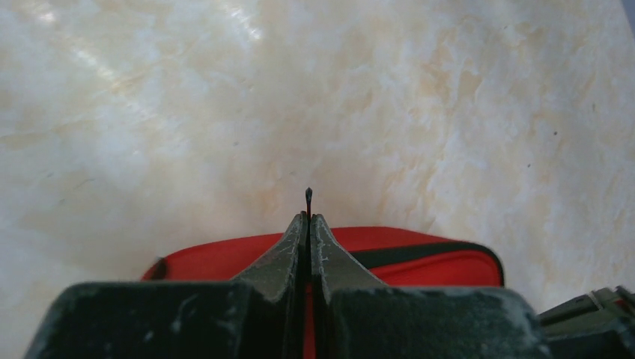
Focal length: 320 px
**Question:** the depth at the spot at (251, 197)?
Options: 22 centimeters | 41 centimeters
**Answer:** 22 centimeters

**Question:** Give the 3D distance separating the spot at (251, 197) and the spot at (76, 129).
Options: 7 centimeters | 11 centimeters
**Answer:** 11 centimeters

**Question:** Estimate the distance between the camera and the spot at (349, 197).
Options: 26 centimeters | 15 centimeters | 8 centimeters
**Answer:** 26 centimeters

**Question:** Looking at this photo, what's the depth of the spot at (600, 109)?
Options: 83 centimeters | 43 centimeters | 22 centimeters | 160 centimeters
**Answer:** 43 centimeters

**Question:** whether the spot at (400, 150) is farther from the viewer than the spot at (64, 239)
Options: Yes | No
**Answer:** Yes

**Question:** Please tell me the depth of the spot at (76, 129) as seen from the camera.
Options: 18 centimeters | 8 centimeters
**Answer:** 18 centimeters

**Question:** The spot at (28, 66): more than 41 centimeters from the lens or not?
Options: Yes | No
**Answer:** No

